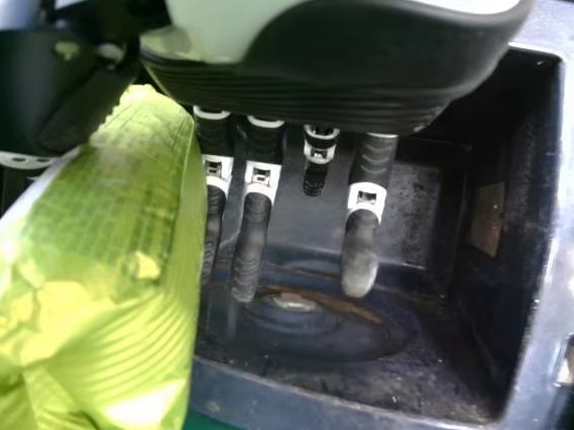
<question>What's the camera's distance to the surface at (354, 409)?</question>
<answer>around 171mm</answer>
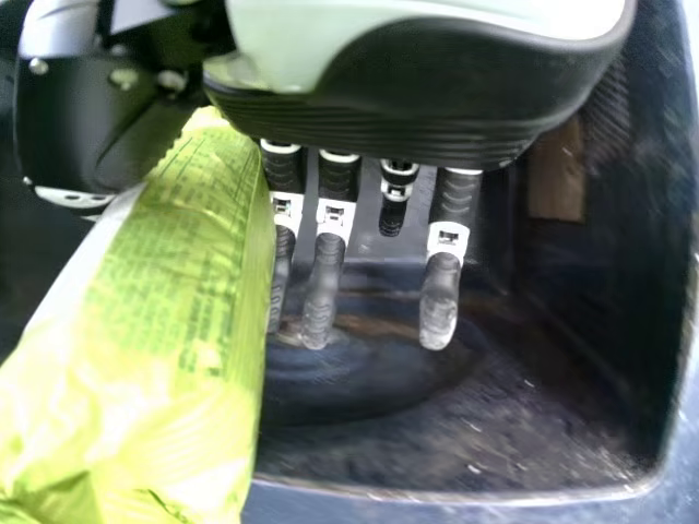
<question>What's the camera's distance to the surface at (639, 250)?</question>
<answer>around 119mm</answer>
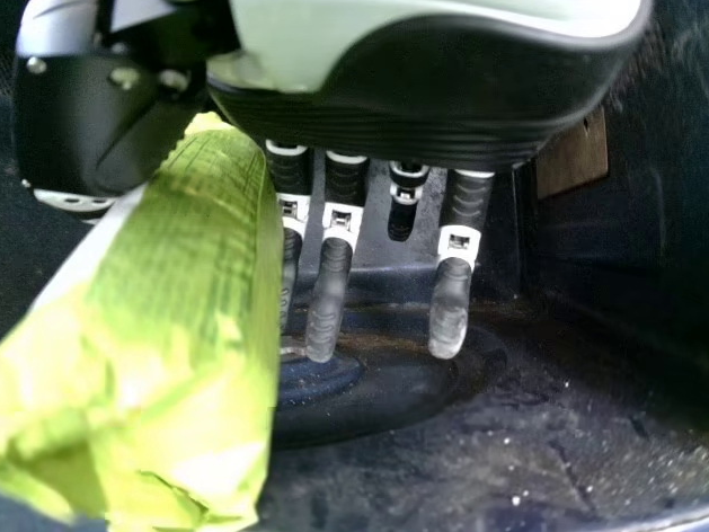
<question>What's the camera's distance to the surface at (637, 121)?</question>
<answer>around 111mm</answer>
